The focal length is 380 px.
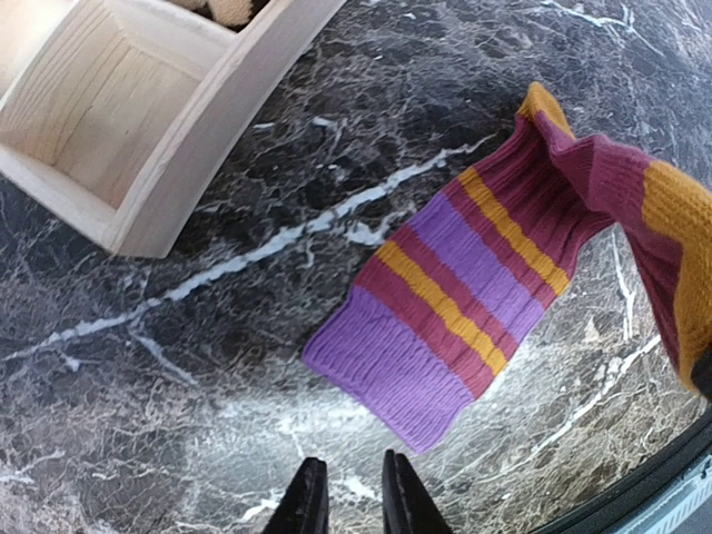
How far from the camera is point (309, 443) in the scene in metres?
0.16

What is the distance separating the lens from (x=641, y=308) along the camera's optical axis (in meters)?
0.20

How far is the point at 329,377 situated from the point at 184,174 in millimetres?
99

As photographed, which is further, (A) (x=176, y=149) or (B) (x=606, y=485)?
(B) (x=606, y=485)

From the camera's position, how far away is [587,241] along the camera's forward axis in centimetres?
18.8

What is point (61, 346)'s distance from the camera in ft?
0.48

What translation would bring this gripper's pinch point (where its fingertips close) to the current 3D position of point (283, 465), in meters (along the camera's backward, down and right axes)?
(-0.072, 0.041, -0.032)

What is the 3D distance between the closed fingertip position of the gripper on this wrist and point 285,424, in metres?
0.08

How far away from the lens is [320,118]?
164 mm

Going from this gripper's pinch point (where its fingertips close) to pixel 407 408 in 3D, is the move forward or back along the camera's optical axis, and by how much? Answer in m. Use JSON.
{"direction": "forward", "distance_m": 0.075}

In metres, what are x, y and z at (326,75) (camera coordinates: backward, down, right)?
(-0.164, -0.091, -0.010)

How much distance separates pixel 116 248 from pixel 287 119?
0.10 meters

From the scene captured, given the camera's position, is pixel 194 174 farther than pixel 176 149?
Yes

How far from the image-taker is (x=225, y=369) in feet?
0.52

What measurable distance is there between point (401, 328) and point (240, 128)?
111mm

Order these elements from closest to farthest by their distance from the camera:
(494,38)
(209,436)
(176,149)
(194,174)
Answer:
(176,149) → (194,174) → (209,436) → (494,38)

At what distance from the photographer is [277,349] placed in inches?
6.38

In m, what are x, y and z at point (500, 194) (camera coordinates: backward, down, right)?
(-0.172, -0.036, 0.074)

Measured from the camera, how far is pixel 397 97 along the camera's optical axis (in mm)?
170

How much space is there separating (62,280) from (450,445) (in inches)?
8.12

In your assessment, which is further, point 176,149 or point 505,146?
point 505,146

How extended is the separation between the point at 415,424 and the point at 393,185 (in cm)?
11.1

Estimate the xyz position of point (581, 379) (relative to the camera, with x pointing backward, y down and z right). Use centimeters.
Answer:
(-18.8, 6.5, 13.7)

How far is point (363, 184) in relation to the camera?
0.17 meters

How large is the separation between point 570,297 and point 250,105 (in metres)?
0.19

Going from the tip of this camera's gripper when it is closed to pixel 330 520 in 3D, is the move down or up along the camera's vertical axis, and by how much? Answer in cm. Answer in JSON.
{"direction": "down", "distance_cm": 7.7}

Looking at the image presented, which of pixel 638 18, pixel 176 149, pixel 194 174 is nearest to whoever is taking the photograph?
pixel 176 149
